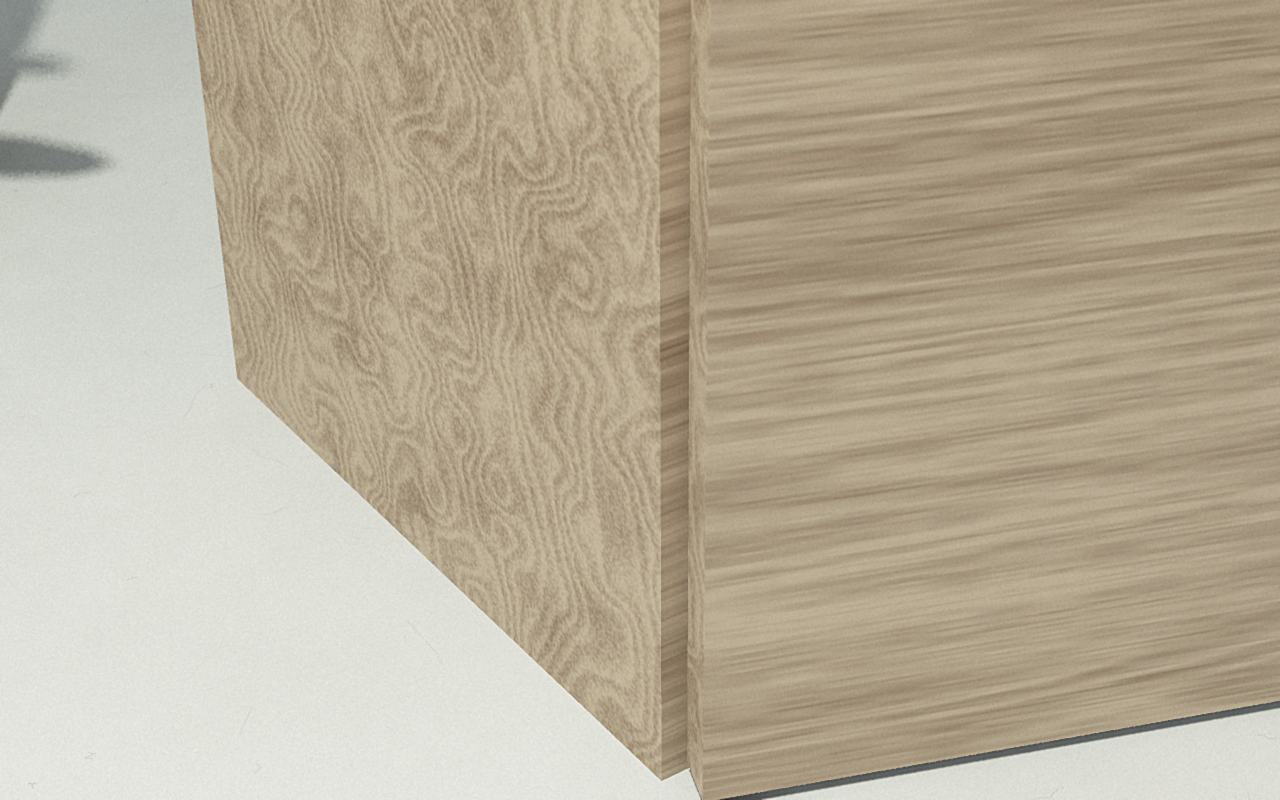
1. Tell me the distance between the camera and the spot at pixel x=743, y=363.
Estimated at 0.443m.
2. Tell me the distance between the camera and the spot at pixel x=680, y=461.
Estimated at 0.469m.
3. Tell me the distance between the camera and the spot at pixel x=313, y=67.
Estimated at 0.550m.
4. Tell me the distance between the camera and the spot at pixel x=1232, y=625.
Estimated at 0.514m.
5. Tell me the distance between the camera and the spot at pixel x=671, y=117.
Estimated at 0.426m.
6. Tell me the distance between the camera and the spot at pixel x=191, y=109.
Estimated at 0.834m.
